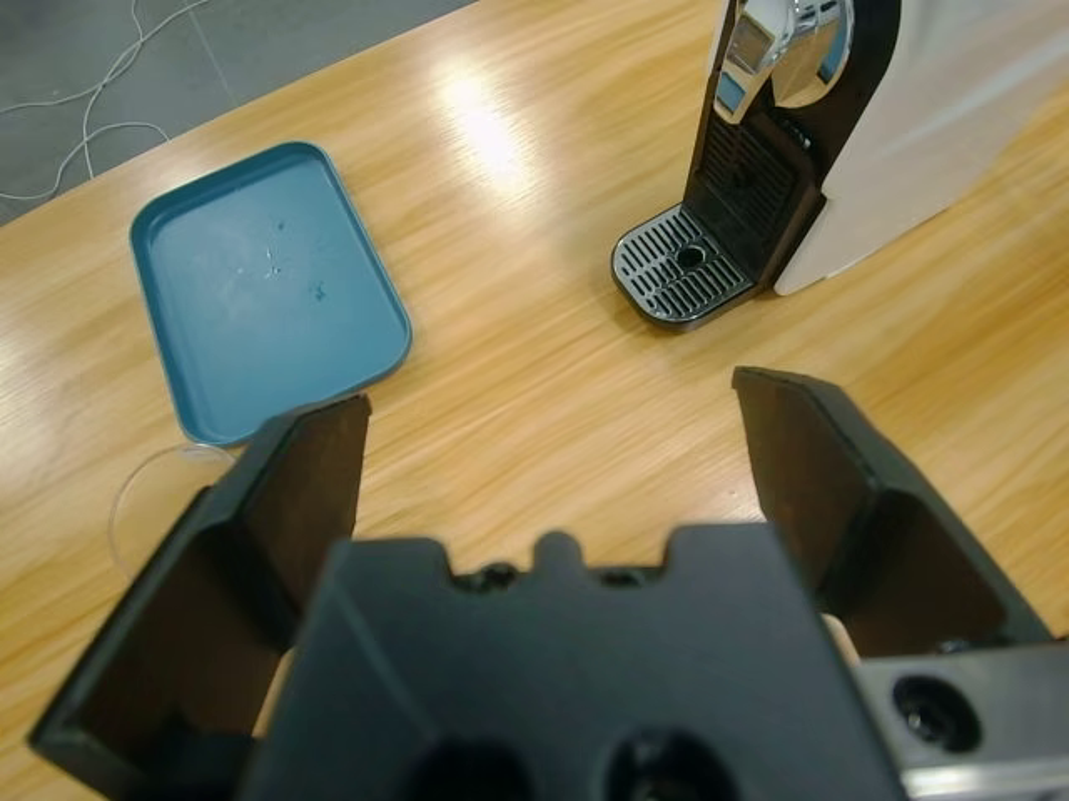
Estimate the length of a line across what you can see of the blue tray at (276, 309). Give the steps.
Physical span: about 16.9 cm
Edges: (155, 338), (369, 243)
Span in pixels = sqrt((369 - 155)^2 + (338 - 243)^2) = 234 px
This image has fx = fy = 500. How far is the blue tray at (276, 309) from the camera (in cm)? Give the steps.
Depth = focal length * physical span / span in pixels = 500 * 16.9 / 234 = 36.1 cm
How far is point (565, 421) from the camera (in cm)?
33.3
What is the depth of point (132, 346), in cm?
36.7
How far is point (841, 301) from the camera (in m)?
0.352
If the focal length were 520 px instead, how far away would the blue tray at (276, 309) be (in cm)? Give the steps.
Depth = focal length * physical span / span in pixels = 520 * 16.9 / 234 = 37.6 cm
